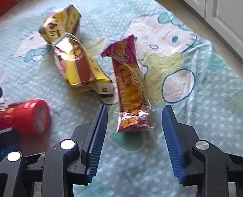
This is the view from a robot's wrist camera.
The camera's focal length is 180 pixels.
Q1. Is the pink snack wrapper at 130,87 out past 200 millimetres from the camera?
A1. no

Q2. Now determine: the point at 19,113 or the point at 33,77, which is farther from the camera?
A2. the point at 33,77

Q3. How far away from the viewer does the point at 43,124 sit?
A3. 148 millimetres

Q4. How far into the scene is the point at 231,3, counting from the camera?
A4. 547 millimetres

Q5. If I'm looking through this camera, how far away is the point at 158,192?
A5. 112 millimetres

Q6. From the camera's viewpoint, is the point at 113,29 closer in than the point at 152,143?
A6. no

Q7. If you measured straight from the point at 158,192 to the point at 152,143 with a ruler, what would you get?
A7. 38 millimetres

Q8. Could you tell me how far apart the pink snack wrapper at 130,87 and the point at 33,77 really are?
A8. 123 millimetres

